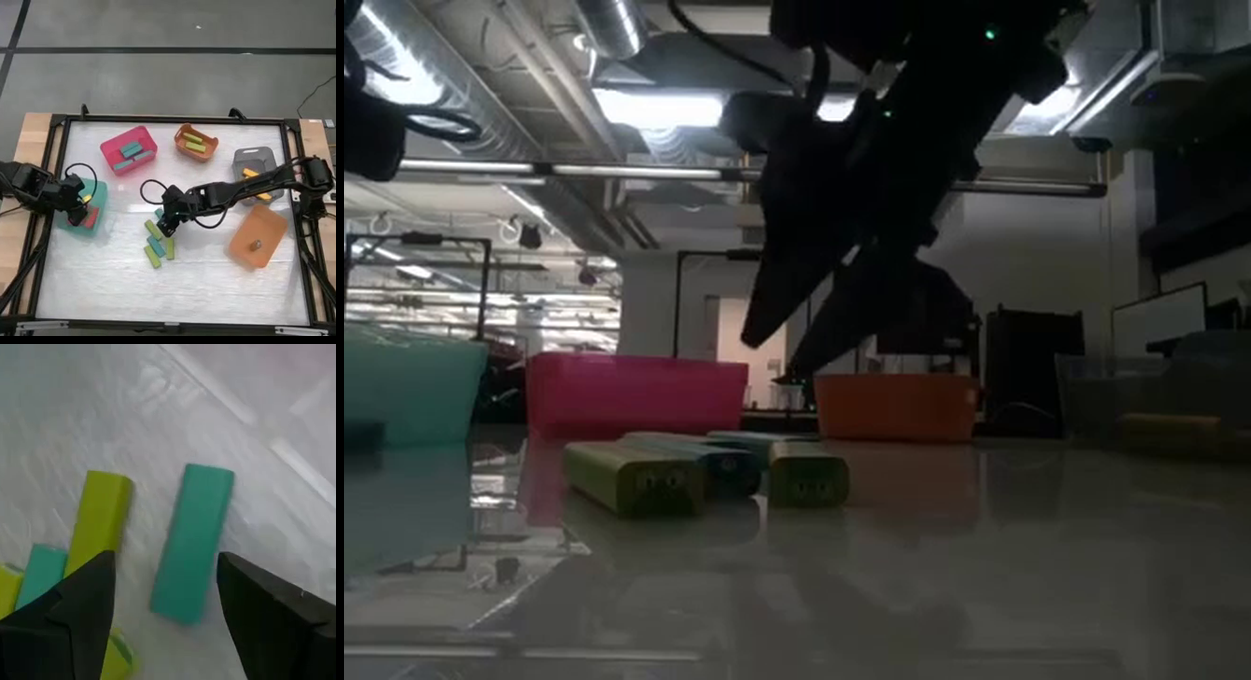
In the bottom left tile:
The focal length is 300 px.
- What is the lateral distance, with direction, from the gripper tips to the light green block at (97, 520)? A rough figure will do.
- left by 3 centimetres
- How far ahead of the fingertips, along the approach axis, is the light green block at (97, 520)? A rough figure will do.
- about 6 centimetres
